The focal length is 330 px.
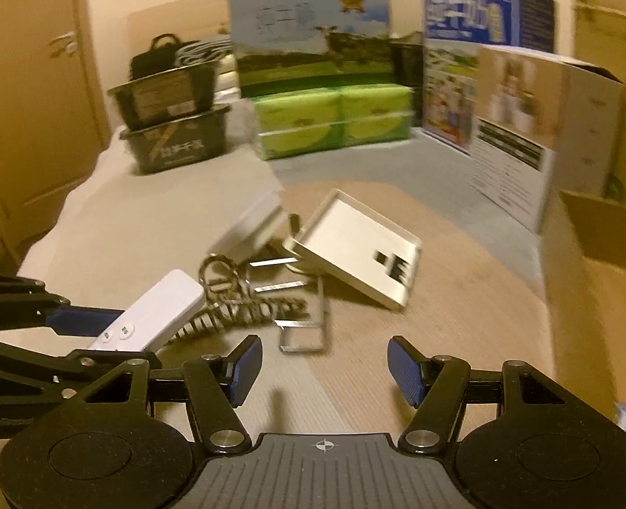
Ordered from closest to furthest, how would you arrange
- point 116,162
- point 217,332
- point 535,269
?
point 217,332 < point 535,269 < point 116,162

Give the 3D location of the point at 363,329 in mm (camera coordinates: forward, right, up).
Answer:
(216, 34, -50)

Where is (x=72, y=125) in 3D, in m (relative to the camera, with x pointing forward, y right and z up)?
(1.248, -1.202, 0.649)

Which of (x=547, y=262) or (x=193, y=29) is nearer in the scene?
(x=547, y=262)

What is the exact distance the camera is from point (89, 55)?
112.8cm

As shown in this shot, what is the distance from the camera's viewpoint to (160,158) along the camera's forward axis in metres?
0.510

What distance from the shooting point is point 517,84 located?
0.255m

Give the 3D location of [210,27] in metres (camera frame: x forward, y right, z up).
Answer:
(1.214, -0.476, 1.037)

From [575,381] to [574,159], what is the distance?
234mm

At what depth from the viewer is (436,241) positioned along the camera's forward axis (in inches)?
11.45

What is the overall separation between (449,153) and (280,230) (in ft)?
1.126

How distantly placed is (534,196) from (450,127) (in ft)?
0.867

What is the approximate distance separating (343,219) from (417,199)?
0.131 meters

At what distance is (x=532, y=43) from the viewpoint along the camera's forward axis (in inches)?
11.55

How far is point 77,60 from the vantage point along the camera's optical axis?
110.8cm

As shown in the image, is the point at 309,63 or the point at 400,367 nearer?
the point at 400,367

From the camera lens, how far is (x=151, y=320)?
0.173 m

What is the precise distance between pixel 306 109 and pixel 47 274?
16.34 inches

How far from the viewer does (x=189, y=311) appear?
18.0cm

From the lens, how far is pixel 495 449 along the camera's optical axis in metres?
0.048

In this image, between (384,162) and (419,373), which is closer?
(419,373)

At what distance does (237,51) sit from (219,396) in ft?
1.694

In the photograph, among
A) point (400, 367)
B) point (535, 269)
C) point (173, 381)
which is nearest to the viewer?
point (173, 381)
